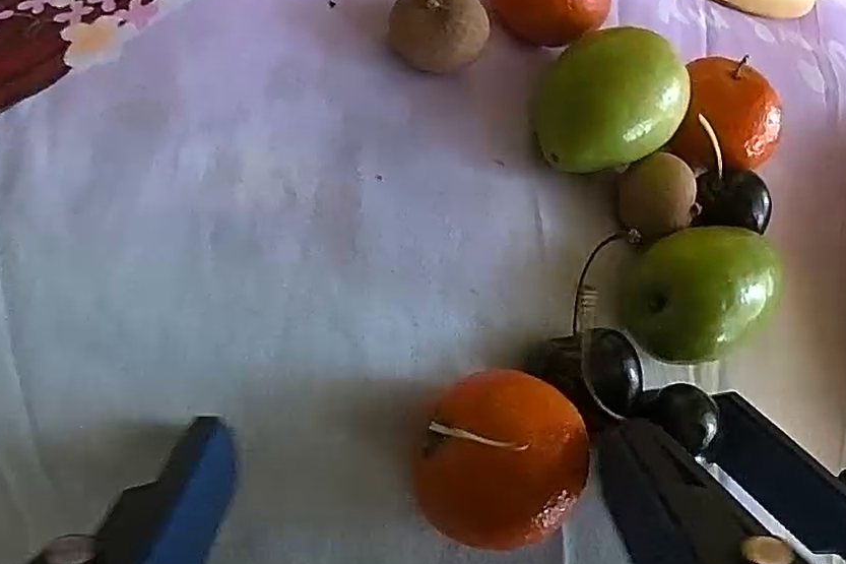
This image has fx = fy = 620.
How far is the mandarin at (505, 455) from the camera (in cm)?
12.1
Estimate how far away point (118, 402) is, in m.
0.119
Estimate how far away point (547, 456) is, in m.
0.112
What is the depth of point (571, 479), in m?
0.113
